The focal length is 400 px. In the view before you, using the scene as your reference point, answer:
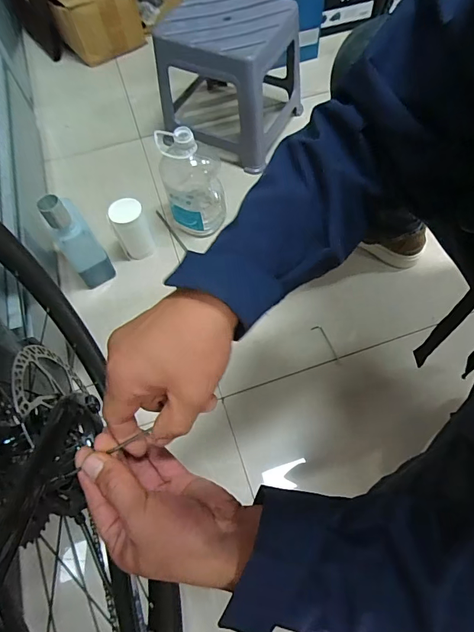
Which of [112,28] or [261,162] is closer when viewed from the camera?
[261,162]

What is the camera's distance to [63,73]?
3.953ft

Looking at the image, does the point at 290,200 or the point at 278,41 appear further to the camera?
the point at 278,41

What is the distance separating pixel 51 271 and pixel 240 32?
2.113 ft

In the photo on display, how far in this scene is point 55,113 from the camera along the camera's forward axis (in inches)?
45.06

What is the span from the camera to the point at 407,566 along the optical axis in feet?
0.787

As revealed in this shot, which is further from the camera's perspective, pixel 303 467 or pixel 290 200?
pixel 303 467

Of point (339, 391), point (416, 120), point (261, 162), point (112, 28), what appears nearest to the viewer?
point (416, 120)

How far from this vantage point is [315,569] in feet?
0.825

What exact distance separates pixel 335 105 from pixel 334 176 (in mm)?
69

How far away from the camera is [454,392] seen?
2.389 ft

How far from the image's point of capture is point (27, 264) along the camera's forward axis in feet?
1.959

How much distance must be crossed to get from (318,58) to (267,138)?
1.418 feet

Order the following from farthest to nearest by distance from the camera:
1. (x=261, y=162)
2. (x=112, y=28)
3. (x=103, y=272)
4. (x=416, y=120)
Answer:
1. (x=112, y=28)
2. (x=261, y=162)
3. (x=103, y=272)
4. (x=416, y=120)

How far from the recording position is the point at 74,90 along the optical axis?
3.912ft

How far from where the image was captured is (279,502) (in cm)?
29.2

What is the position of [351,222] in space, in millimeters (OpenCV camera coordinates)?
(97, -78, 329)

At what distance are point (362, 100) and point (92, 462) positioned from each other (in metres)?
0.348

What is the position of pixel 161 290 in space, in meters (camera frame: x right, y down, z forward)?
(-0.166, -0.056, 0.897)

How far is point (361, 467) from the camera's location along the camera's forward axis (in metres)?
0.670

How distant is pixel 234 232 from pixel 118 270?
0.637m

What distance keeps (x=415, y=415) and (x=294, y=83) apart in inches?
35.22

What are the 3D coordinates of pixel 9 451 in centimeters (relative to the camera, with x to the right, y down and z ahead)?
(-21.7, 13.0, 38.7)
